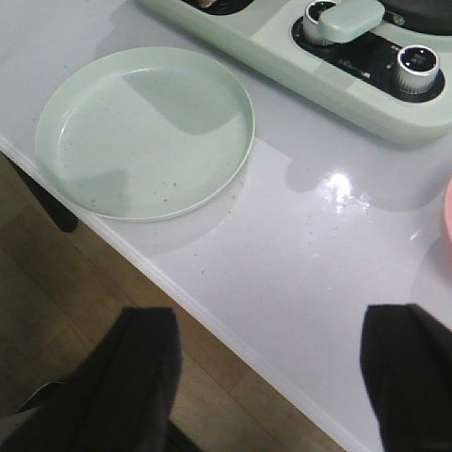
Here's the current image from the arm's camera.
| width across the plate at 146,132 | 19 centimeters |
